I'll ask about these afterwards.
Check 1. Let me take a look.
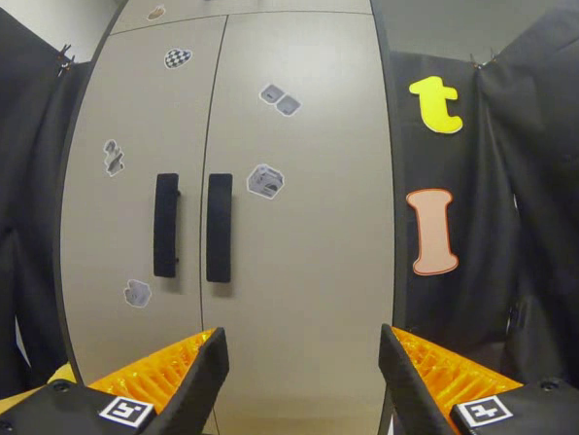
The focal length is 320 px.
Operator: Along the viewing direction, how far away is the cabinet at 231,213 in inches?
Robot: 16.7 inches.
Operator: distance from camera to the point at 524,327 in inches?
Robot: 27.8 inches.
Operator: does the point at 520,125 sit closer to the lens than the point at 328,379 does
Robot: No.
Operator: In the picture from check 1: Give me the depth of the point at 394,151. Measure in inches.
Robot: 16.2 inches.
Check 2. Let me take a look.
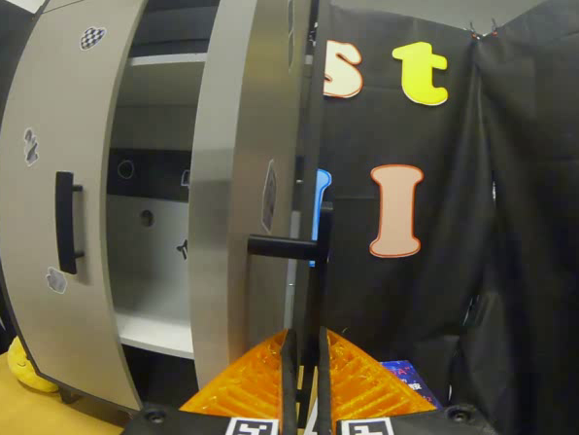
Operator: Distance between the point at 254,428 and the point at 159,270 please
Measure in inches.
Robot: 27.3 inches.
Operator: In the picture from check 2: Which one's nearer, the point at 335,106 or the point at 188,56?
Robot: The point at 188,56.
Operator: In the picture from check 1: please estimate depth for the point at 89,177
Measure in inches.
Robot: 17.0 inches.
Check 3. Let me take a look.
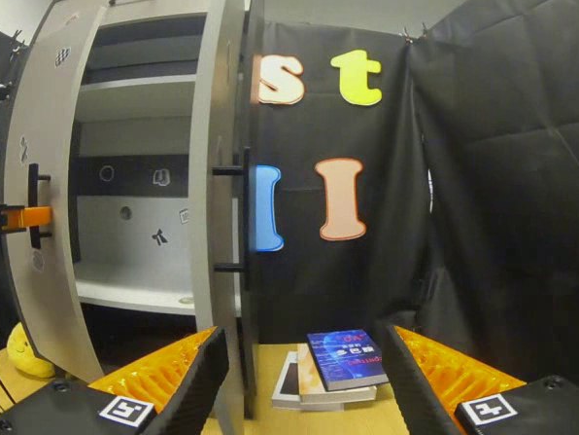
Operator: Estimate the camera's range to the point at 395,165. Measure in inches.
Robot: 40.0 inches.
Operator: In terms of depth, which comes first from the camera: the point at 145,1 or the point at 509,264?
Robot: The point at 145,1.
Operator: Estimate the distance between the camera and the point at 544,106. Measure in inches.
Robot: 17.8 inches.
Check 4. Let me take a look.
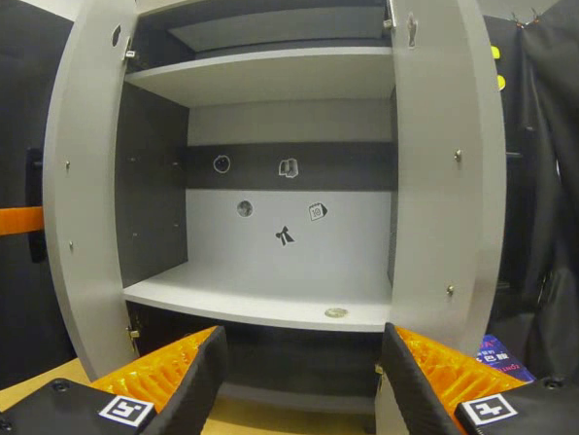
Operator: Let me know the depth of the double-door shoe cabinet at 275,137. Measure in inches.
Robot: 28.5 inches.
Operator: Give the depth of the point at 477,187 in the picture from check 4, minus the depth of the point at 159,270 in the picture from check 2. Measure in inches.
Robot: -20.9 inches.
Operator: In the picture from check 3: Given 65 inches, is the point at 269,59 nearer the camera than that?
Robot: Yes.
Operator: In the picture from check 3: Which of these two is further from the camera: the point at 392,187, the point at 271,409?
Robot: The point at 392,187.
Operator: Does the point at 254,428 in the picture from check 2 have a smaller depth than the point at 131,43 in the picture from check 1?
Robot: Yes.
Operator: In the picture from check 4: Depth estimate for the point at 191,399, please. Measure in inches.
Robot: 3.7 inches.
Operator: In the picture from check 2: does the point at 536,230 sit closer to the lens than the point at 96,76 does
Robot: No.
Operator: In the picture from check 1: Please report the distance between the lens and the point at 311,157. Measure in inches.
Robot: 16.6 inches.
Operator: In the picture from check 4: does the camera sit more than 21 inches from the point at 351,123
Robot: Yes.
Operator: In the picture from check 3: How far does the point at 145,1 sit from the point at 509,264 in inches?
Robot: 41.6 inches.
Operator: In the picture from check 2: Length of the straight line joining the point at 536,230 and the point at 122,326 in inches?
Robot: 37.1 inches.
